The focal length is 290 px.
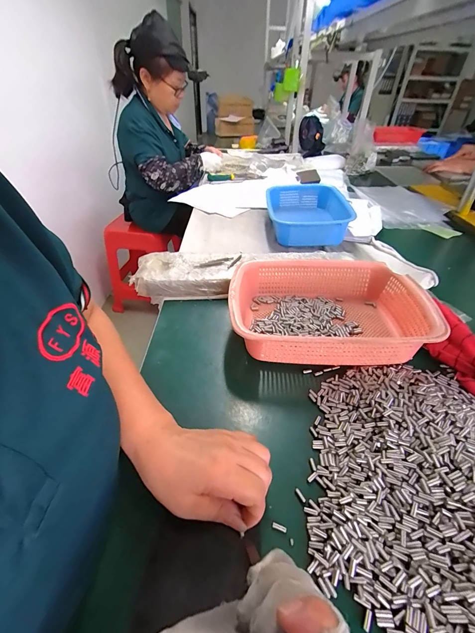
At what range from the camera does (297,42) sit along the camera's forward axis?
4.149 feet

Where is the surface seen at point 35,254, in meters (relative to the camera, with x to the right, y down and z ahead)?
(-0.143, -0.044, 0.203)

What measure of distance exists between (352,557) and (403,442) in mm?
129

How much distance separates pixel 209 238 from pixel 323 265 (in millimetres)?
340

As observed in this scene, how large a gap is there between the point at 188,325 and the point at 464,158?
5.179 feet

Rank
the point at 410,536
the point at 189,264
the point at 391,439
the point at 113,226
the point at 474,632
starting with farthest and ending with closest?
1. the point at 113,226
2. the point at 189,264
3. the point at 391,439
4. the point at 410,536
5. the point at 474,632

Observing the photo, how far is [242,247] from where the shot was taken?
0.726 m

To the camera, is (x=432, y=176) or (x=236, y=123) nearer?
(x=432, y=176)

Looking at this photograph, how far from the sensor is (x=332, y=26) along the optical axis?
877mm

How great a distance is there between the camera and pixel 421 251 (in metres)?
0.805

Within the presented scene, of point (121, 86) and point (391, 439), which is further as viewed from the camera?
point (121, 86)

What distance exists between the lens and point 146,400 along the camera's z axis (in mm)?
316

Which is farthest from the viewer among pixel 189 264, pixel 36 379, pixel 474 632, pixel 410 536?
pixel 189 264

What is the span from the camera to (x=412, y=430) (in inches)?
12.78

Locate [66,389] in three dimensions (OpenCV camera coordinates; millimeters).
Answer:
(-116, 50, 195)

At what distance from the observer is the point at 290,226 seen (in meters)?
0.667

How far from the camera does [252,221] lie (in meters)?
0.842

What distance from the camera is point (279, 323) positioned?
483 mm

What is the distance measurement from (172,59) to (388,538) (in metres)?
1.343

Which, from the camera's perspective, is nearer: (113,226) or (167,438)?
(167,438)

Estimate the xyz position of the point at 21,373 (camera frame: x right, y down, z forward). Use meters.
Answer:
(-0.128, 0.034, 0.170)

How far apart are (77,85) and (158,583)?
2.231 meters

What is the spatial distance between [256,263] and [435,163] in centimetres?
130.9
